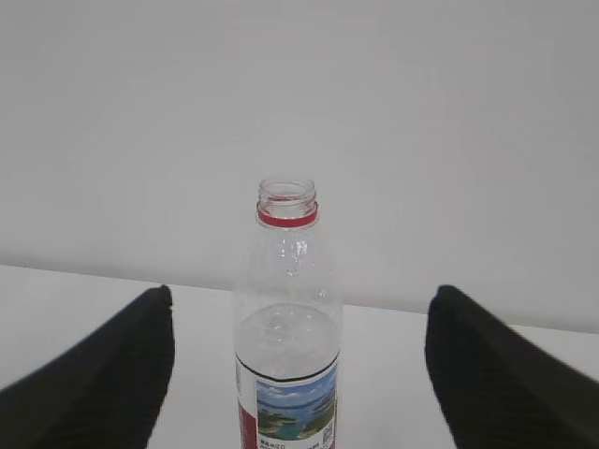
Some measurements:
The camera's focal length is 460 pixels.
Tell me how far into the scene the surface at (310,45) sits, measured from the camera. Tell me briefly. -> Around 42.6 cm.
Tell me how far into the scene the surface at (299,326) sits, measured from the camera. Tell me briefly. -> Around 25.3 cm.
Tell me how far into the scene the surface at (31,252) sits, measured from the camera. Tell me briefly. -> Around 58.7 cm.
